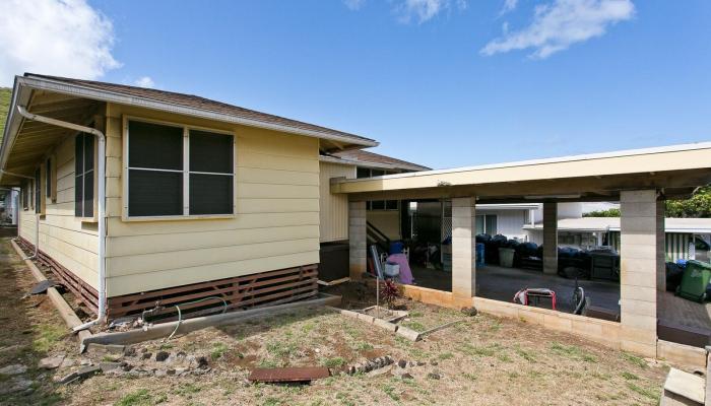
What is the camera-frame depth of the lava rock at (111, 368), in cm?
363.1
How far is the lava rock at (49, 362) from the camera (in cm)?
374.8
